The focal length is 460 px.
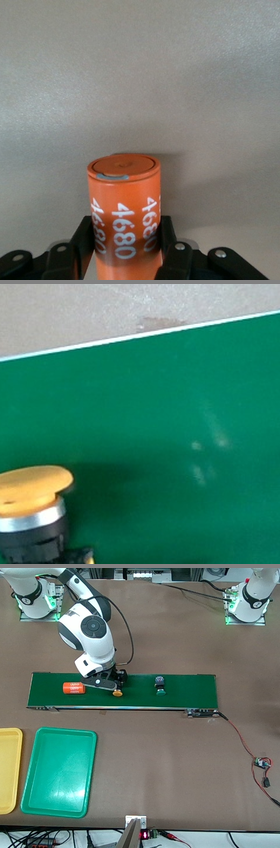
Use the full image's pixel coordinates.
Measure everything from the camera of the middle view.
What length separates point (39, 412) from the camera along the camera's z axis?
0.608 ft

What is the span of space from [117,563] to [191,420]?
0.224 ft

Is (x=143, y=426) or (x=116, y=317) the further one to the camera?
(x=116, y=317)

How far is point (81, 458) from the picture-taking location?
188mm

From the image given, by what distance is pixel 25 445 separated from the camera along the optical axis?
187 mm

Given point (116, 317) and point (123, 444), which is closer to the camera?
point (123, 444)

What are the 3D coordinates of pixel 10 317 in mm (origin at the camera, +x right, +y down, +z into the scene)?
(-72, -59, 254)

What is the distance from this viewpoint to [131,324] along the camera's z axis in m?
0.25

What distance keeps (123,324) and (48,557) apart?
13.8 cm

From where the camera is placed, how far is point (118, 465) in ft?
0.62

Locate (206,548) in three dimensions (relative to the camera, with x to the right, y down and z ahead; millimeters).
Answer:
(28, 53, 192)

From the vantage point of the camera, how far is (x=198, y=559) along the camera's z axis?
0.19 meters

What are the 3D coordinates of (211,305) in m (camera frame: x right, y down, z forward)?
(0.040, -0.066, 0.253)

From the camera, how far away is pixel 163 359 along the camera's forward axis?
184 millimetres

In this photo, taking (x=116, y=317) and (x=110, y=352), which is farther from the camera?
(x=116, y=317)

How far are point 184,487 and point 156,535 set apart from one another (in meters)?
0.02

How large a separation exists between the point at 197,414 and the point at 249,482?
0.04 metres

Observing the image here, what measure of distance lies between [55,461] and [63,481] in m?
0.02

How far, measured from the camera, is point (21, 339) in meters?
0.26

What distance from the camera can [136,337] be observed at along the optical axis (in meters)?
0.18
